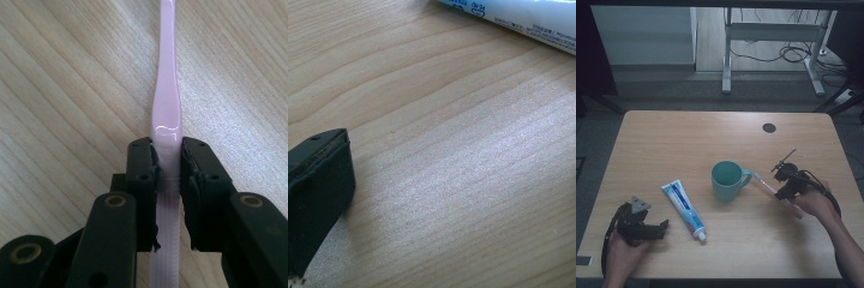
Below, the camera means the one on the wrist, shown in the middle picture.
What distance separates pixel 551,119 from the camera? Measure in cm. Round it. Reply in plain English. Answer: In this image, the depth of pixel 551,119 is roughly 11cm.
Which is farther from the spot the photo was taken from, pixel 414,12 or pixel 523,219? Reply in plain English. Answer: Out of pixel 414,12 and pixel 523,219, the one further from the camera is pixel 414,12.
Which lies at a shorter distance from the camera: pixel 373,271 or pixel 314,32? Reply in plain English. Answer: Of pixel 314,32 and pixel 373,271, the one nearer the lens is pixel 373,271.
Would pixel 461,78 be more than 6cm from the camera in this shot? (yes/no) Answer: yes
